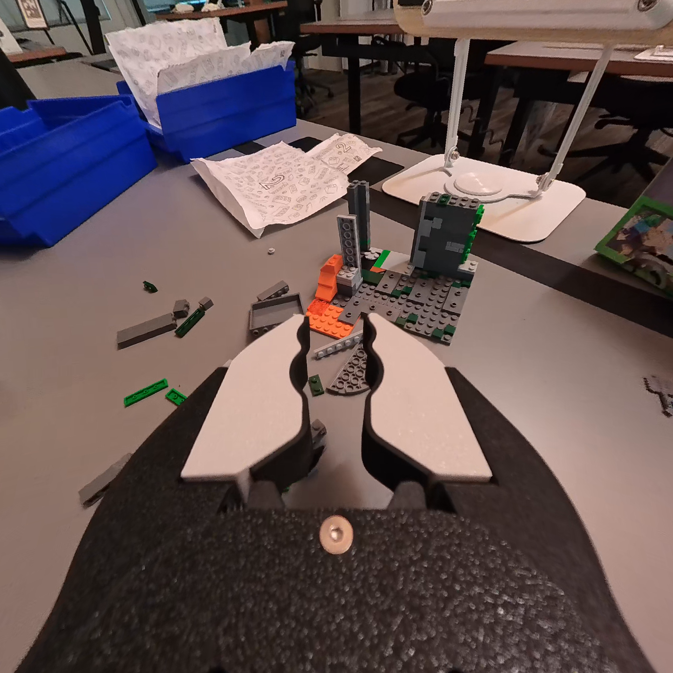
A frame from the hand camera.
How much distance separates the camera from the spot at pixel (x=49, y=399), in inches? 9.0
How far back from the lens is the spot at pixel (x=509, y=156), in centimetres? 159.0
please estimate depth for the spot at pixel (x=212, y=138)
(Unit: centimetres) 53.3
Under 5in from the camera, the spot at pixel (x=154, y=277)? No.
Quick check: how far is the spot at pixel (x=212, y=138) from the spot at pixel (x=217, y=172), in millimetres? 182
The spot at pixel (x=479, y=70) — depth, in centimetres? 138.6
